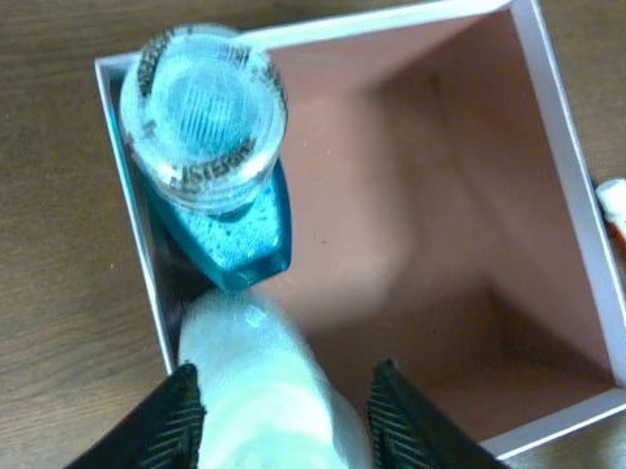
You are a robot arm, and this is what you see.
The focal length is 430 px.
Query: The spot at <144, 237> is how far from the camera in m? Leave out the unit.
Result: 0.154
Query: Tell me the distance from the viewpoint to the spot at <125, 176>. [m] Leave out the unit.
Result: 0.152
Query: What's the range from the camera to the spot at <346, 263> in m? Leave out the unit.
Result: 0.264
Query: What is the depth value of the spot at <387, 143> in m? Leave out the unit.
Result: 0.275
